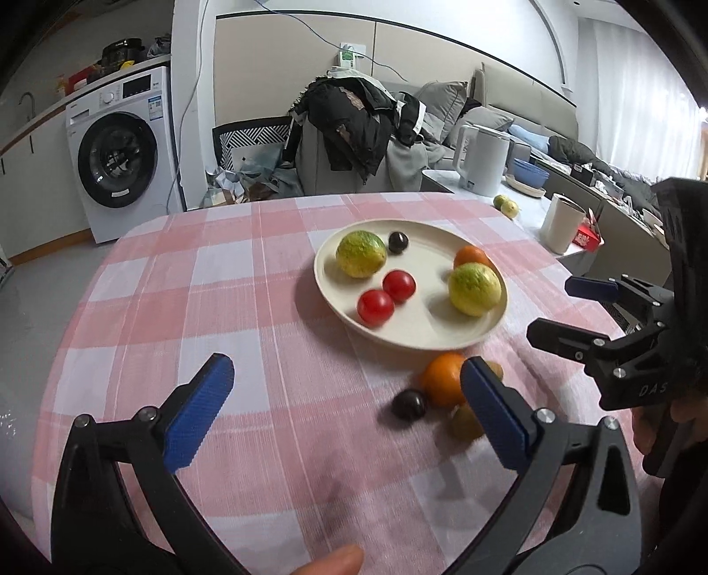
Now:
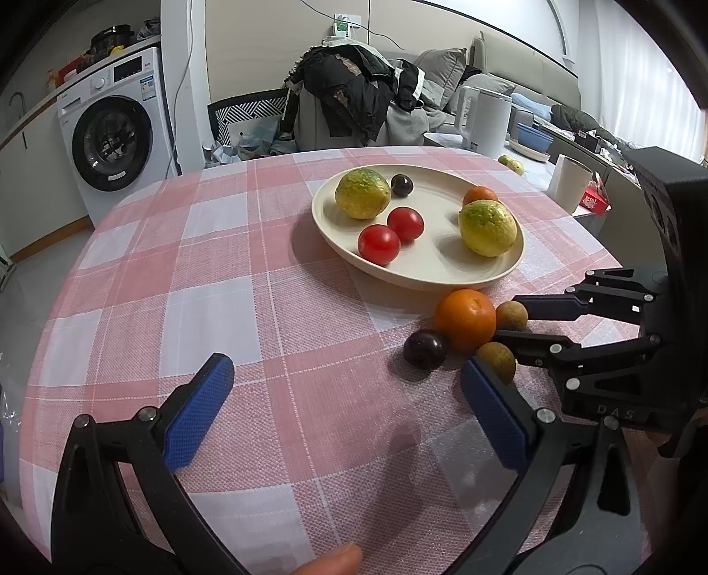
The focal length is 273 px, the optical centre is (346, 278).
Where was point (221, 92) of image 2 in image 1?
[226, 116]
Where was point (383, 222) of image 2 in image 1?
[379, 284]
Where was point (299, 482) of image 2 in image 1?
[301, 508]
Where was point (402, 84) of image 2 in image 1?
[403, 118]
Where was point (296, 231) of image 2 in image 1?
[298, 287]
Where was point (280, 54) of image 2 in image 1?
[286, 81]
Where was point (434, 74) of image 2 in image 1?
[435, 108]
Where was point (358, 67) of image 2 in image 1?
[361, 100]
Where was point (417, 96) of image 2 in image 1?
[417, 130]
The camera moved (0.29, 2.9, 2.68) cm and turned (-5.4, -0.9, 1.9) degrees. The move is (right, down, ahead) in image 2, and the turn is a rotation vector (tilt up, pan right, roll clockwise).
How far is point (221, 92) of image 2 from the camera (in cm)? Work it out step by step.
In image 1: (226, 116)
Lens distortion: too large to triangulate
Depth ≈ 134.8 cm
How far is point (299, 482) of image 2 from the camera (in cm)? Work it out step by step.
In image 1: (301, 508)
Lens distortion: too large to triangulate
Depth ≈ 11.0 cm
